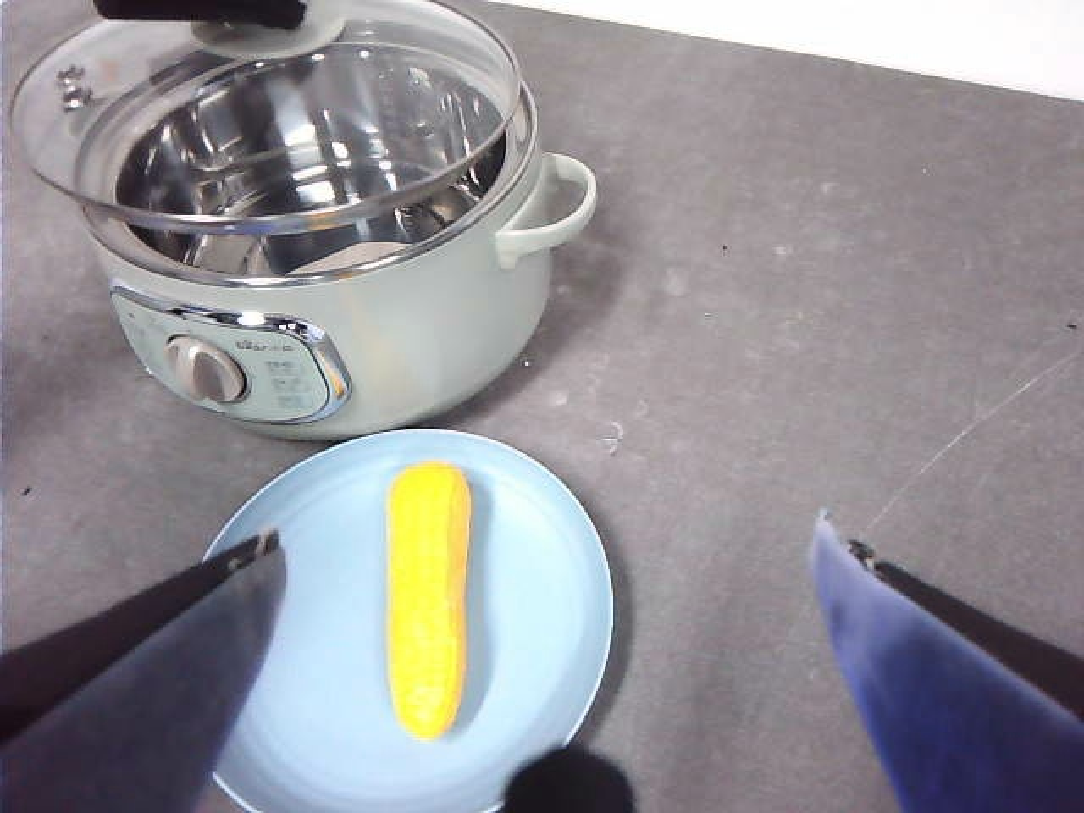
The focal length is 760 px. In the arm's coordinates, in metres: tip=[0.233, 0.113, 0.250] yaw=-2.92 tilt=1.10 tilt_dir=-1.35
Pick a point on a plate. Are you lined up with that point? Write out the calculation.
Plate: at (317, 744)
Going straight down, the gripper lands at: (544, 787)
Error right in the picture: about -0.098 m
Error up in the picture: about 0.041 m
Picture right, in the arm's axes = (cos(yaw), sin(yaw)) = (cos(-2.92), sin(-2.92)) = (-0.976, -0.220)
Picture up, in the arm's axes = (-sin(yaw), cos(yaw)) = (0.220, -0.976)
Move = error right * picture right + error up * picture up = -0.098 * (-0.976, -0.220) + 0.041 * (0.220, -0.976) = (0.105, -0.018) m
New position = tip + move = (0.233, 0.113) + (0.105, -0.018) = (0.338, 0.095) m
Length of the move = sqrt(0.105^2 + (-0.018)^2) = 0.107 m
Lined up (within 0.02 m)? 0.107 >= 0.02, so no
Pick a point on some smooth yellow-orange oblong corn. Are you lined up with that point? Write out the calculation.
Smooth yellow-orange oblong corn: at (431, 495)
Going straight down, the gripper lands at: (544, 787)
Error right in the picture: about -0.057 m
Error up in the picture: about 0.143 m
Picture right, in the arm's axes = (cos(yaw), sin(yaw)) = (cos(-2.92), sin(-2.92)) = (-0.976, -0.220)
Picture up, in the arm's axes = (-sin(yaw), cos(yaw)) = (0.220, -0.976)
Move = error right * picture right + error up * picture up = -0.057 * (-0.976, -0.220) + 0.143 * (0.220, -0.976) = (0.087, -0.127) m
New position = tip + move = (0.233, 0.113) + (0.087, -0.127) = (0.320, -0.014) m
Length of the move = sqrt(0.087^2 + (-0.127)^2) = 0.154 m
Lined up (within 0.02 m)? 0.154 >= 0.02, so no
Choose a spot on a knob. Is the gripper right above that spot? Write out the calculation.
Knob: at (205, 371)
Going straight down, the gripper lands at: (544, 787)
Error right in the picture: about -0.161 m
Error up in the picture: about 0.179 m
Picture right, in the arm's axes = (cos(yaw), sin(yaw)) = (cos(-2.92), sin(-2.92)) = (-0.976, -0.220)
Picture up, in the arm's axes = (-sin(yaw), cos(yaw)) = (0.220, -0.976)
Move = error right * picture right + error up * picture up = -0.161 * (-0.976, -0.220) + 0.179 * (0.220, -0.976) = (0.197, -0.139) m
New position = tip + move = (0.233, 0.113) + (0.197, -0.139) = (0.430, -0.026) m
Length of the move = sqrt(0.197^2 + (-0.139)^2) = 0.241 m
Lined up (within 0.02 m)? 0.241 >= 0.02, so no
